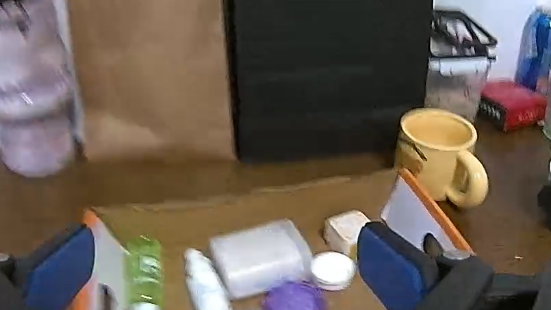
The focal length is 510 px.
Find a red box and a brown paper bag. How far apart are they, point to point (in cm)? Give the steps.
Red box: at (513, 107), depth ≈ 70.1 cm
Brown paper bag: at (148, 39), depth ≈ 65.3 cm
Offset in the image plane ≈ 54.8 cm
Depth offset = 70.1 - 65.3 = 4.8 cm
Total distance = √(offset in the image plane² + depth offset²) = √(54.8² + 4.8²) = 55.0 cm
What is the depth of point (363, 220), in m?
0.510
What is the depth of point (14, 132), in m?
0.645
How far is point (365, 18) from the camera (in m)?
0.611
